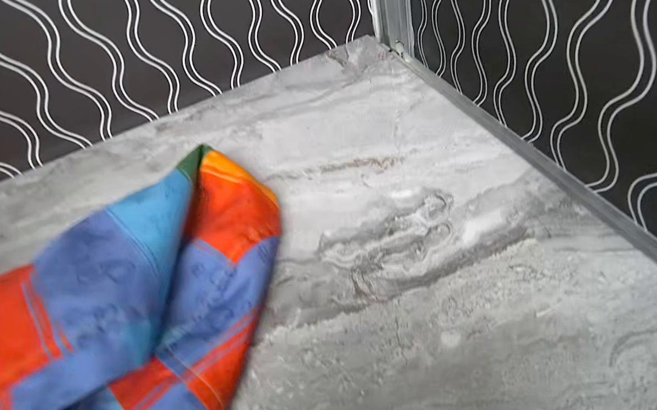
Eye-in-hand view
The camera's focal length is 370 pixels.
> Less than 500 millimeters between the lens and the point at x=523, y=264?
yes
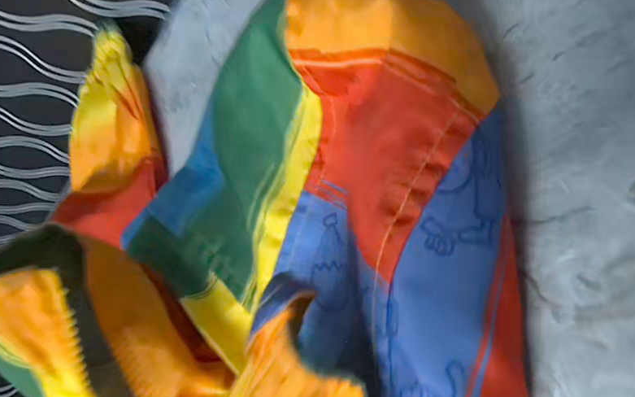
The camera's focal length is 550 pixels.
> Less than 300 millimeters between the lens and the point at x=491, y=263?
yes
